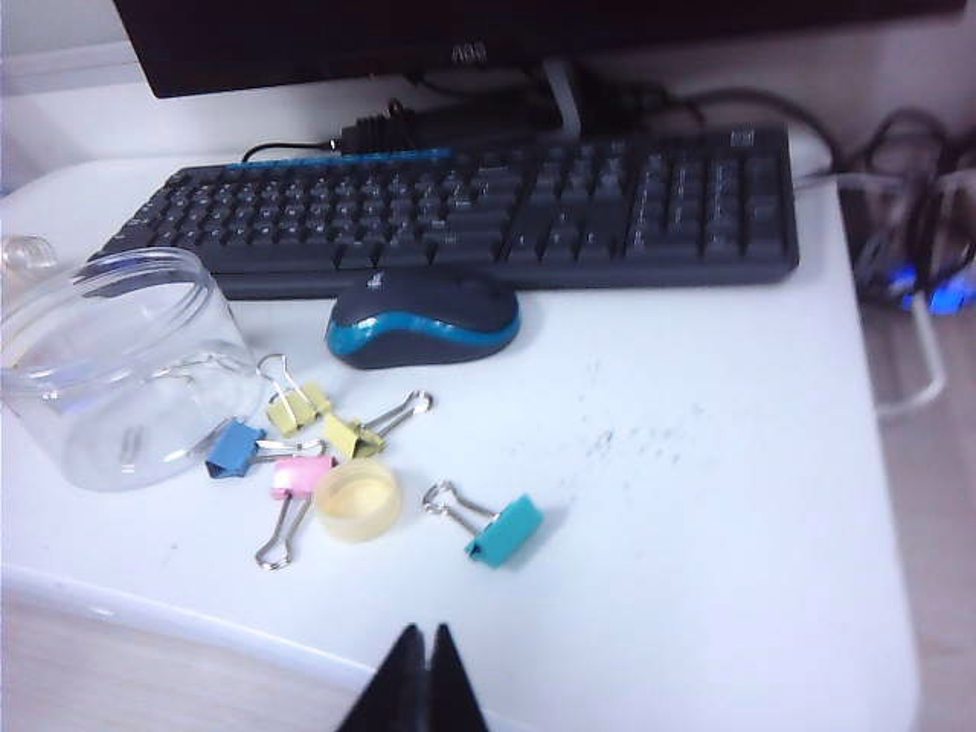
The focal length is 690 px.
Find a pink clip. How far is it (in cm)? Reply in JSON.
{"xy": [296, 473], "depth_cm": 28.4}
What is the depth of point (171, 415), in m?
0.323
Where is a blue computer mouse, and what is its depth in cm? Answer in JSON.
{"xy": [398, 316], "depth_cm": 32.4}
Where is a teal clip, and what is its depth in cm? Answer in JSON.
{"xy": [510, 526], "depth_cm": 23.8}
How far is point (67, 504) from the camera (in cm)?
30.6
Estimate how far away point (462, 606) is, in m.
0.230
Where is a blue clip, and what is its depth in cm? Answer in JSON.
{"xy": [241, 446], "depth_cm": 30.7}
